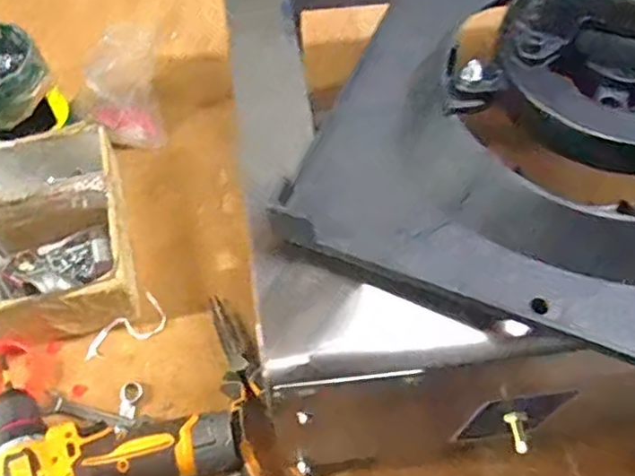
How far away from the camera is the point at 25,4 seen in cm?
90.4

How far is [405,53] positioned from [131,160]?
430 mm

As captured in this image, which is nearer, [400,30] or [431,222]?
[431,222]

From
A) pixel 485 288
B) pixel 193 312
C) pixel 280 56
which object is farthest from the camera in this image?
pixel 193 312

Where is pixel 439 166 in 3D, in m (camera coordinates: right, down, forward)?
(0.068, -0.040, 0.343)

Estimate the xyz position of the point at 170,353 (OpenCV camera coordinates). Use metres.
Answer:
(-0.158, 0.124, 0.639)

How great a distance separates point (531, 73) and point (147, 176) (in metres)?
0.524

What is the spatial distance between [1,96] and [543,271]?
577mm

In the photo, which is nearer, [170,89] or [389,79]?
[389,79]

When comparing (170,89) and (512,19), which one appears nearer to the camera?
(512,19)

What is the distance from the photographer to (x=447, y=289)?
12.36 inches

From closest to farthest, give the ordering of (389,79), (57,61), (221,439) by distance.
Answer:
(389,79) → (221,439) → (57,61)

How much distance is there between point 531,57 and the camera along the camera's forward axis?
0.325m

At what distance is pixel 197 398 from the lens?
60.5cm

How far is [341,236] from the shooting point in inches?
13.15

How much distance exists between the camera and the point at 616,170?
315 mm

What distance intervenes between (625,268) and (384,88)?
181 millimetres

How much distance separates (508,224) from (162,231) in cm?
48.6

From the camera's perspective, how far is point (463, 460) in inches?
22.34

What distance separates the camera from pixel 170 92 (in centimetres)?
77.3

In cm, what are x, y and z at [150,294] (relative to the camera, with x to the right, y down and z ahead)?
(-18.3, 6.2, 65.2)

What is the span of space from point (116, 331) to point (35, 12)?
548mm

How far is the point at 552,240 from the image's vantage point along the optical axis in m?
0.325
